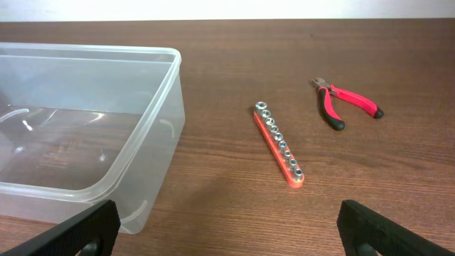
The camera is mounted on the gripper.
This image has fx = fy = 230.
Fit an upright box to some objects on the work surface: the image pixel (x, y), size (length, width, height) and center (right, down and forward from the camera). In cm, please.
- red socket set: [289, 166]; [11.6, 1.8, 2.2]; [5.8, 1.8, 27.7] cm

